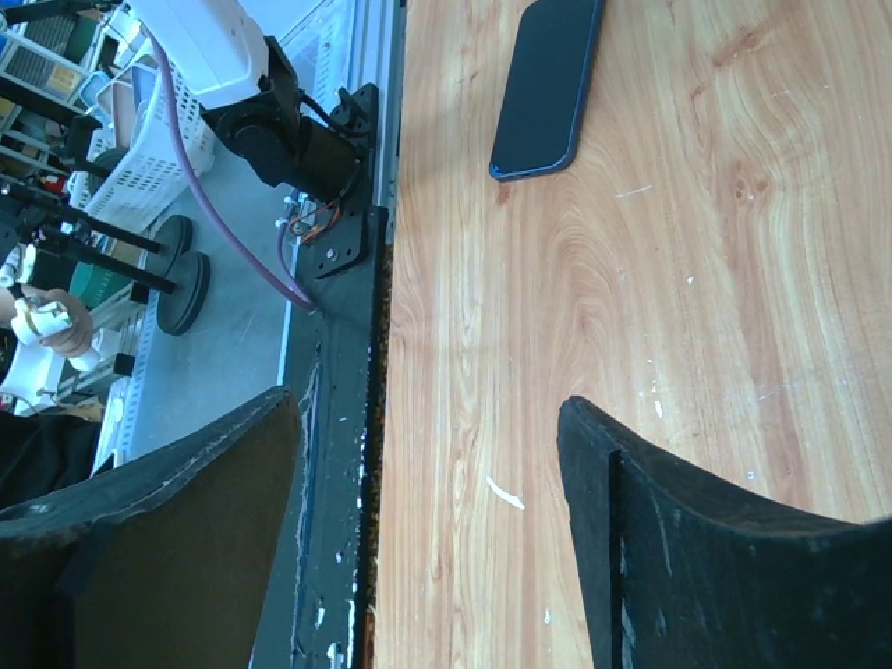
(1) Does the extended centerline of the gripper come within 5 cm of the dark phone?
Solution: No
